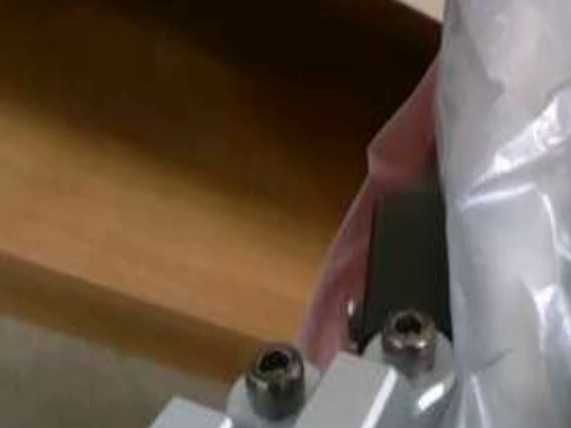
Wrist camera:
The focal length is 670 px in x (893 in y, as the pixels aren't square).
How far away does the surface at 246,290 sit from the point where this was shot? Round it.
Answer:
Roughly 45 cm.
How far away does the surface at 114,419 sit from the point where this was shot? Round it.
Answer:
Roughly 45 cm.
How far away does the surface at 29,231 sit from the point where this was shot? Round it.
Answer:
Roughly 42 cm.
How far away does the surface at 262,58 sit from the point where this was shot? Round it.
Answer:
Roughly 56 cm.
How far away does the surface at 249,115 sit from the point where this was shot? Round it.
Answer:
Roughly 52 cm.
How far away does the surface at 114,2 sit from the point where this was shot? Round it.
Answer:
Roughly 53 cm.
At what distance from the camera does the surface at 172,273 appear? Round it.
Answer:
It's roughly 44 cm from the lens.
Report the point-to-point distance between the surface at 249,115 and the surface at 172,273. Round it.
Answer:
The distance is about 13 cm.
